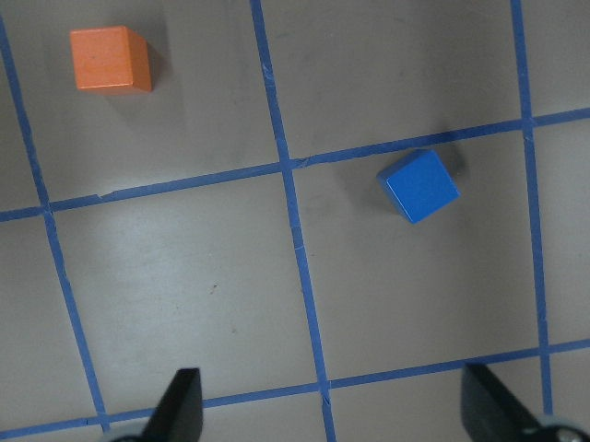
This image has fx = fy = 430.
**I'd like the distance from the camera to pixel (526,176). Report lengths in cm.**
42.3

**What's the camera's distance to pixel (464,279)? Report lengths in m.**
0.442

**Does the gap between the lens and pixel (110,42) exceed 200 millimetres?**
yep

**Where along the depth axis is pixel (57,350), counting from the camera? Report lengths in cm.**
45.8

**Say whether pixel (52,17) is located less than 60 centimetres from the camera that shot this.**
yep

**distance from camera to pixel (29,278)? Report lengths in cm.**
44.4

